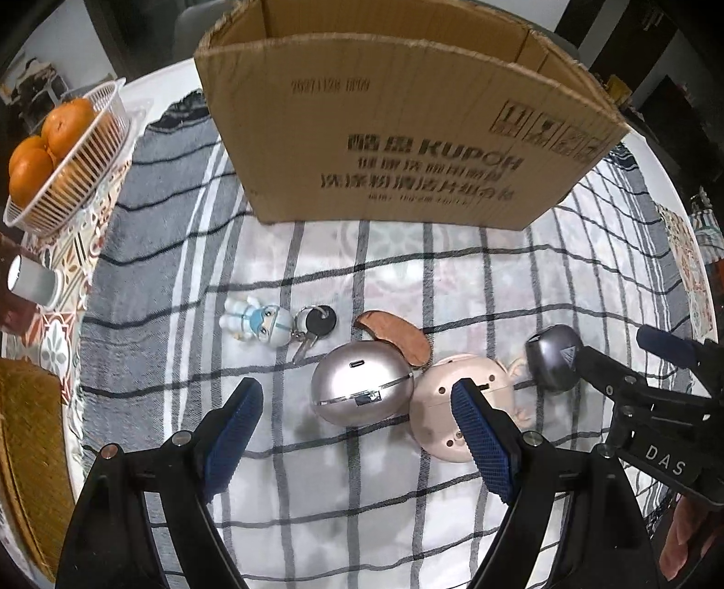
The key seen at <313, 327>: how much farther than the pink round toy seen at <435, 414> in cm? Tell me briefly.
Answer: Roughly 3.8 centimetres.
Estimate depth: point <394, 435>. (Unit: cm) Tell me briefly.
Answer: Approximately 17.1 centimetres.
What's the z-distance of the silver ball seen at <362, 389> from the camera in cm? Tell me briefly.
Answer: Close to 15.6 centimetres.
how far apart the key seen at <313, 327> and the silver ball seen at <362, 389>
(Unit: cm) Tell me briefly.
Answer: approx 5.5 centimetres
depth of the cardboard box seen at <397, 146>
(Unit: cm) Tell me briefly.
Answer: The depth is 13.5 centimetres.
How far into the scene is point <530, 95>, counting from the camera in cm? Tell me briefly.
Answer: It's roughly 9.0 centimetres from the lens.
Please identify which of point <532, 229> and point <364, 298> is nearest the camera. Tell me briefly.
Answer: Point <364, 298> is closer.
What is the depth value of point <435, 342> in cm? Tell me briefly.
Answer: Estimated at 19.2 centimetres.
